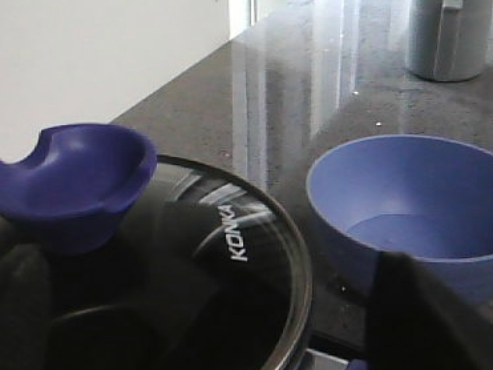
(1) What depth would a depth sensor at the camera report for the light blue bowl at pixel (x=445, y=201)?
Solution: 48.4 centimeters
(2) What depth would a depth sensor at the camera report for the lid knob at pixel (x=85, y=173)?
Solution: 23.6 centimeters
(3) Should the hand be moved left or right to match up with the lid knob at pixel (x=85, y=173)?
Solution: left
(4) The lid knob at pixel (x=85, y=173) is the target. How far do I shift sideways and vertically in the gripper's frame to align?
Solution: 4.4 centimeters to the left / 3.3 centimeters down
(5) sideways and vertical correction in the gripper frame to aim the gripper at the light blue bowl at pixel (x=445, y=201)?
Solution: 17.7 centimeters to the right / 16.2 centimeters down
